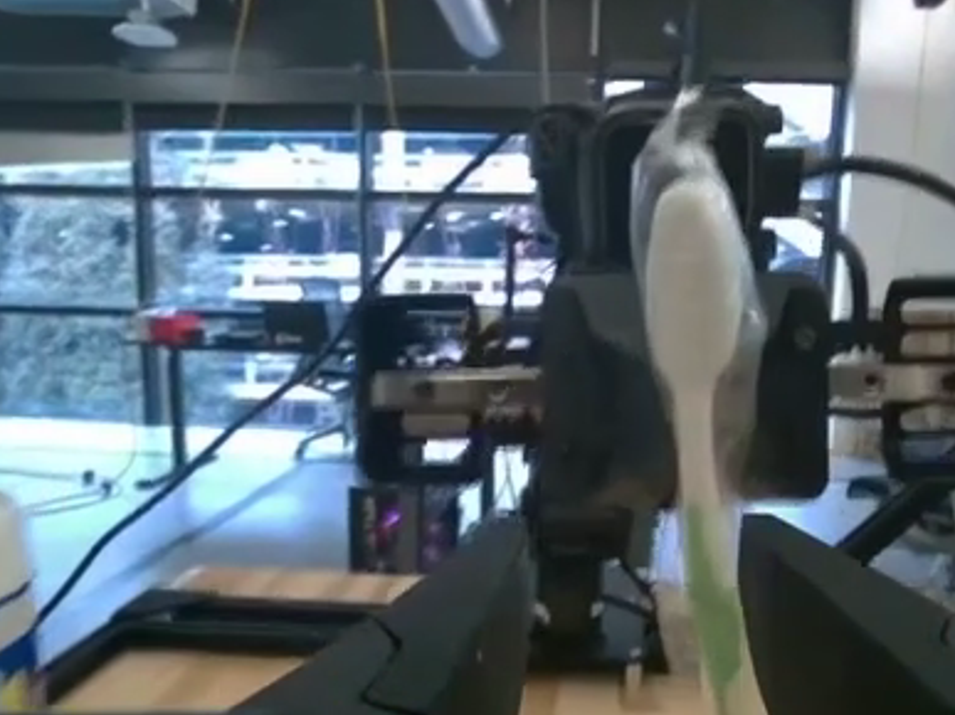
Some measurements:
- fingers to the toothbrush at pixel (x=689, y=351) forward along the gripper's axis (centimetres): 3
